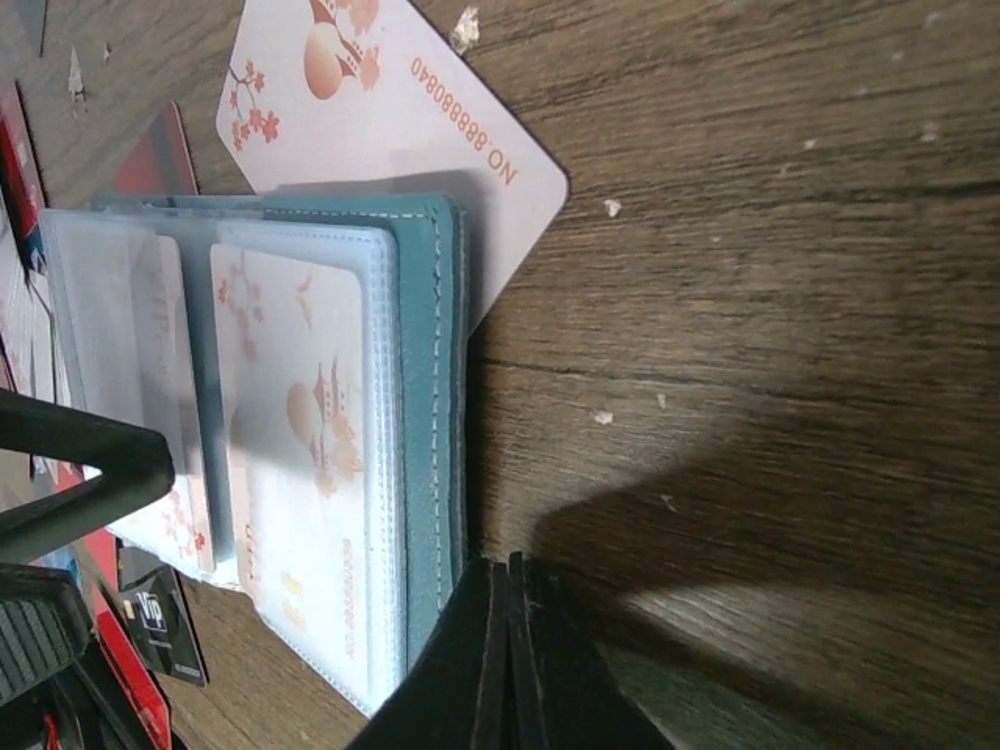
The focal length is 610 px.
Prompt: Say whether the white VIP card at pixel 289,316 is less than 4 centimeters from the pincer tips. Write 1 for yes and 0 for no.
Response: 0

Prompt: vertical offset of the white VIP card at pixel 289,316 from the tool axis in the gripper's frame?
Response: up: 3.4 centimeters

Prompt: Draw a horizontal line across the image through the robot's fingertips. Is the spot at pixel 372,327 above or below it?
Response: above

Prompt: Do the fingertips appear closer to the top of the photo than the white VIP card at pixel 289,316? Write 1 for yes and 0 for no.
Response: 0

